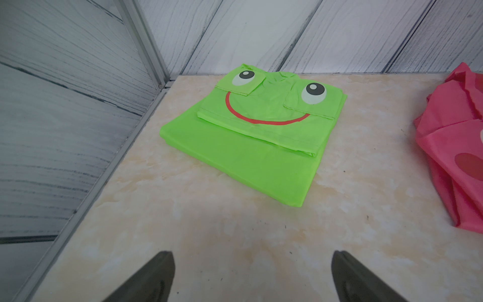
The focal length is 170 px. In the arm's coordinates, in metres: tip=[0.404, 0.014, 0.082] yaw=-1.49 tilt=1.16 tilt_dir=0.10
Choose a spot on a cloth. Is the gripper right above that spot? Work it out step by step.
Cloth: pixel (269, 155)
Where the gripper would land: (250, 273)
Gap right in the image ≈ 0.025 m
Gap up in the image ≈ 0.108 m
Image right, in the arm's axes = (cos(yaw), sin(yaw)) = (cos(-1.49), sin(-1.49)) = (0.081, -0.997)
Image up, in the arm's axes = (-sin(yaw), cos(yaw)) = (0.997, 0.081)
Move = gap right × image right + gap up × image up = 0.025 × (0.081, -0.997) + 0.108 × (0.997, 0.081) = (0.110, -0.016) m
Goal = tip + move = (0.404, 0.014) + (0.110, -0.016) = (0.514, -0.002) m
Length of the move = √(0.110² + (-0.016)²) = 0.111 m
Lined up (within 0.02 m)? 0.111 ≥ 0.02, so no
